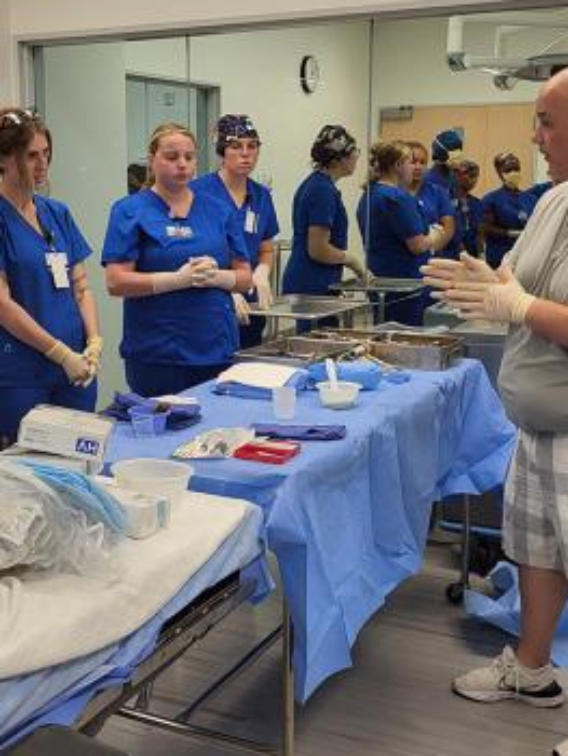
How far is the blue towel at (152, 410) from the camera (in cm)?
223.0
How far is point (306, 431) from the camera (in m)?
2.061
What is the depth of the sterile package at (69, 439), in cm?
176.8
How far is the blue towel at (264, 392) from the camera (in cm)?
251.6
